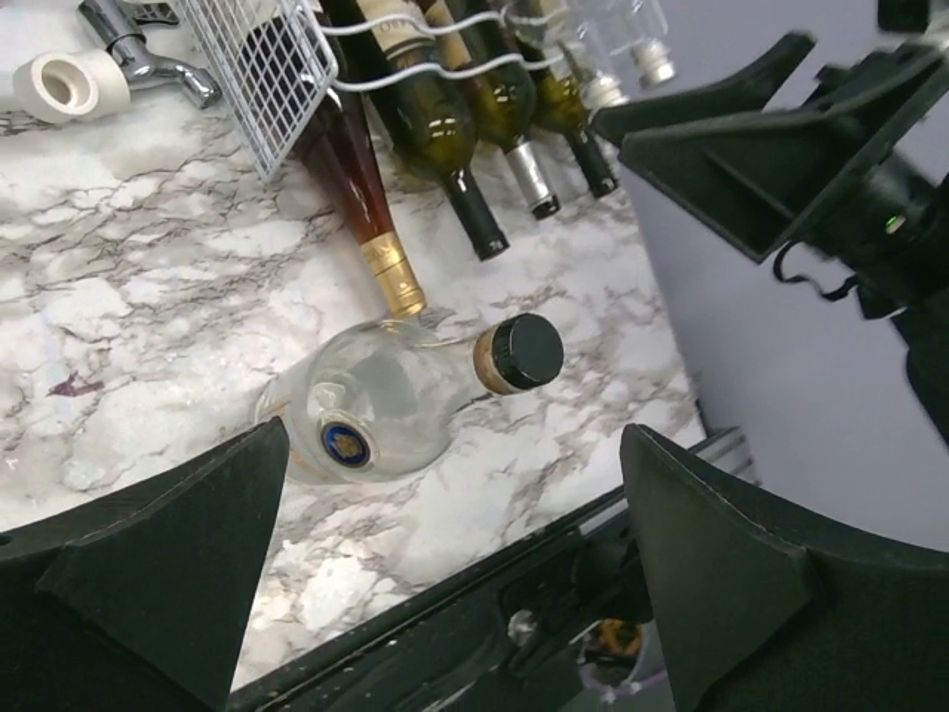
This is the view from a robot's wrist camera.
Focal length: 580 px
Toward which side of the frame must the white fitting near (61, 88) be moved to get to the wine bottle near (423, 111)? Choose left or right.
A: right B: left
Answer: A: right
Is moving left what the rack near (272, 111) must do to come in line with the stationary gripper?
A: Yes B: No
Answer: B: No
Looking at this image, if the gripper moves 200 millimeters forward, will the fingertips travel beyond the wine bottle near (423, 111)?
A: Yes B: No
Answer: B: No
